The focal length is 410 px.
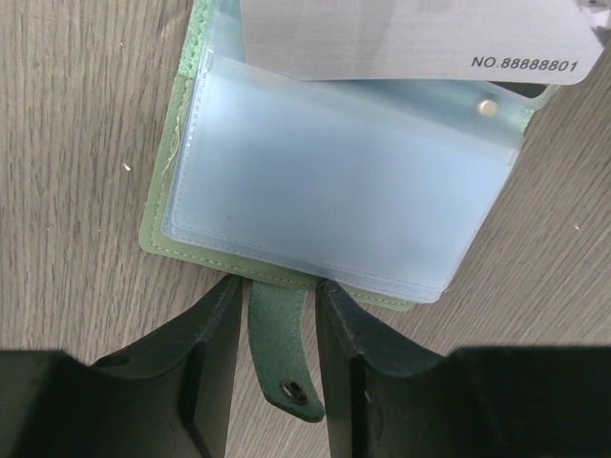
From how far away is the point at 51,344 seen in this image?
150 millimetres

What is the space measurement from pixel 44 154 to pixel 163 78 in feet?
0.14

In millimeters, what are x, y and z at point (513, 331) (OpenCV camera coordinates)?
(92, 45, 186)

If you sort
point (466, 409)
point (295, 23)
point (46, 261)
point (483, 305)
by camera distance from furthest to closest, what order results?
point (483, 305) > point (46, 261) > point (295, 23) > point (466, 409)

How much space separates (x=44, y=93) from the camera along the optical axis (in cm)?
10.7

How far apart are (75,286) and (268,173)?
81 millimetres

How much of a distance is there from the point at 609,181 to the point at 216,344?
149 millimetres

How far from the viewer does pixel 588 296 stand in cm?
18.2

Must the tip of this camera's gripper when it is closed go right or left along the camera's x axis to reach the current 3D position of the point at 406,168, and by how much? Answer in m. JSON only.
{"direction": "right", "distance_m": 0.040}

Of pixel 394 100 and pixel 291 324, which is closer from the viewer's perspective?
pixel 394 100

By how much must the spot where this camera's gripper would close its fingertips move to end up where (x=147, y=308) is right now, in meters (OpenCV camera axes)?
(-0.048, 0.009, 0.000)

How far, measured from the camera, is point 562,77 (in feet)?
0.34

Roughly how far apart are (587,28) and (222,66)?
8.5cm

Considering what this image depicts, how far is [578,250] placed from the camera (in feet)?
0.55

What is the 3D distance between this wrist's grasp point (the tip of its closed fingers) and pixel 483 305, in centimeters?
8.9

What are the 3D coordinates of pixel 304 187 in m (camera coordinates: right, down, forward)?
(-0.001, -0.012, 0.120)

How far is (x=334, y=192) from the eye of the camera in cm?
12.2

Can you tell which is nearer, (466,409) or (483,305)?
(466,409)

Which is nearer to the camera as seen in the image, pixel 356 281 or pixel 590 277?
pixel 356 281

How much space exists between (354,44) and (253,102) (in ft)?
0.09

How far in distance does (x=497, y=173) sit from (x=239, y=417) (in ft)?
0.49

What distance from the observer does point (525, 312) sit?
181mm

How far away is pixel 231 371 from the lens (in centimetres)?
11.6

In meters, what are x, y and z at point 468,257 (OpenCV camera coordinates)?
(0.061, 0.011, 0.160)

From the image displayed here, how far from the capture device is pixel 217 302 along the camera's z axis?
11.1 cm

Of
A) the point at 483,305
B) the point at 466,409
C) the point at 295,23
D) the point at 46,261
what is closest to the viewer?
the point at 466,409

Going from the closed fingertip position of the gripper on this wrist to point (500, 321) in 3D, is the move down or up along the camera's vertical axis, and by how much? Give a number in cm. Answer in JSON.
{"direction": "down", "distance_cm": 2.0}
